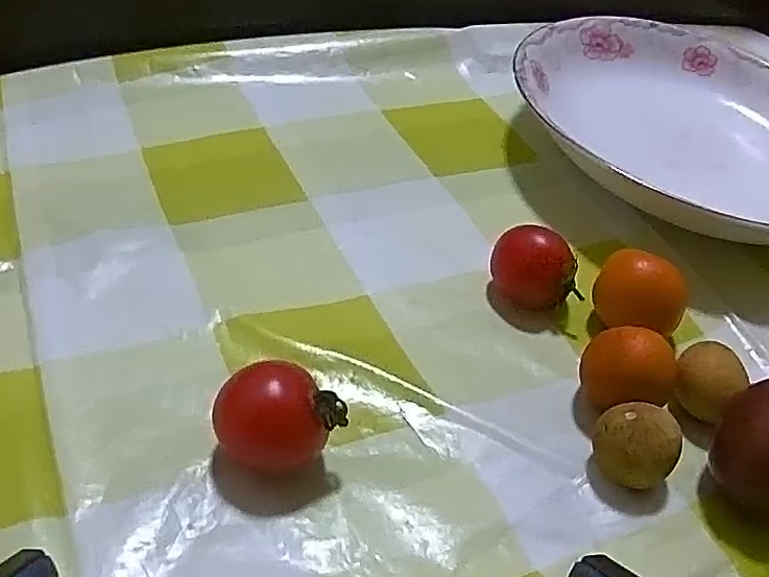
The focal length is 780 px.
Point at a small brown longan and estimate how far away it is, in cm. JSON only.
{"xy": [633, 438], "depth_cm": 20.1}
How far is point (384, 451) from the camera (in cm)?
21.8
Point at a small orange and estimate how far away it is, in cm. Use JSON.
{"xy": [628, 363], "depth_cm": 21.5}
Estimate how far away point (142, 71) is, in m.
0.35
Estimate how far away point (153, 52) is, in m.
0.36
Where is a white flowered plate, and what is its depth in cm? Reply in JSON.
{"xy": [698, 133], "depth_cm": 33.5}
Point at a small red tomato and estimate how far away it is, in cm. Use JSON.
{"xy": [274, 419], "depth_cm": 19.5}
